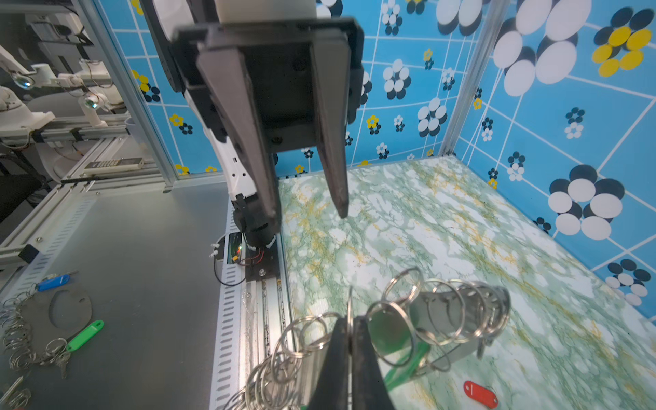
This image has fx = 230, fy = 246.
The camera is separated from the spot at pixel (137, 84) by 21.8 inches.
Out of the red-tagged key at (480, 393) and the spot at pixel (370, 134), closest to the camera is the red-tagged key at (480, 393).
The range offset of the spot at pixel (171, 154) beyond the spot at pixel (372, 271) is 5.8 inches.
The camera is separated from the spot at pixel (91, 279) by 18.2 inches.
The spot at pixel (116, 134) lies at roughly 34.1 inches from the camera.
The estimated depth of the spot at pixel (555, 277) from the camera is 21.4 inches.
